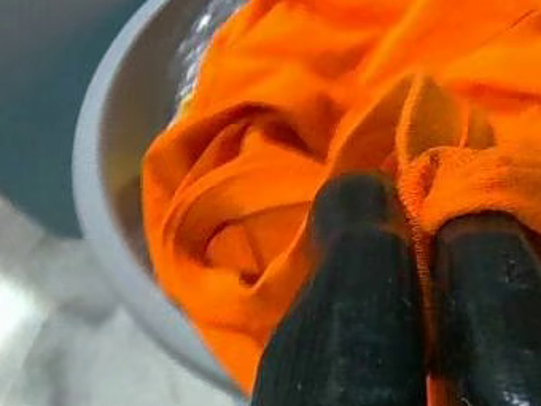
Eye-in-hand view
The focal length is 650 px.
Distance of point [172, 58] from the lens? Measure in centimeters. Answer: 36.4
If I drew a straight line from point [31, 298] to point [126, 124], how long would it be? Measure in centimeters. Answer: 71.2
Between point [96, 244] and point [126, 124], what's closest to the camera? Answer: point [96, 244]
What distance separates point [242, 266] from the camera? Measure in centimeters. Answer: 22.3
Could you estimate how far point [280, 58] is from the camera? Measure in centimeters. Answer: 26.7
